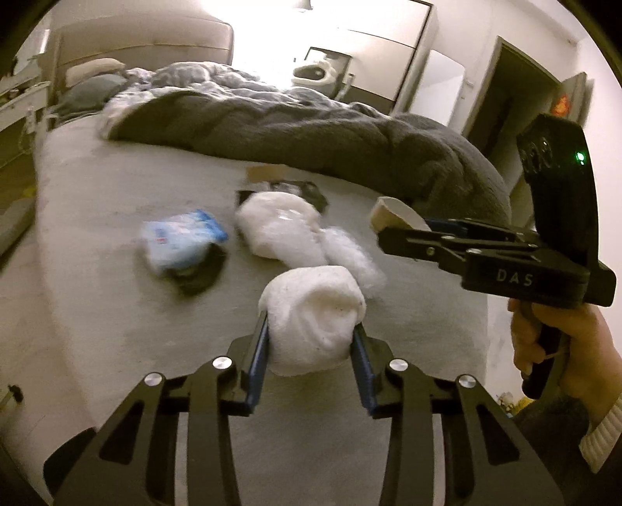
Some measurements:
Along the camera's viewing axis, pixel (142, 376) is 11.0 cm out.
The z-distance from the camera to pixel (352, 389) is 14.0 cm.
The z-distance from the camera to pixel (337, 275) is 11.3 cm.
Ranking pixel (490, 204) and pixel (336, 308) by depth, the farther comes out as pixel (490, 204).
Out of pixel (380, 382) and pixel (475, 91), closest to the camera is pixel (380, 382).
